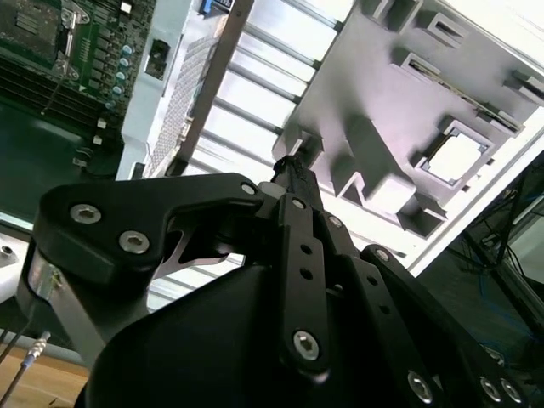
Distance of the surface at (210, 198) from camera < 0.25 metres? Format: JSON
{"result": true}
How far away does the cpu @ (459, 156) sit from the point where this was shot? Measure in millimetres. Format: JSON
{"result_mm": 359}
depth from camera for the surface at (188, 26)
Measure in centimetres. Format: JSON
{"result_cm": 17.6}
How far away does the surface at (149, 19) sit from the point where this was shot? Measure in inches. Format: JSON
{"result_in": 11.9}
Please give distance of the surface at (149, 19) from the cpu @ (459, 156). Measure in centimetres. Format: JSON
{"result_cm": 33.9}
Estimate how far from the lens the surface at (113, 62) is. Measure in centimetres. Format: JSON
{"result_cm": 32.3}
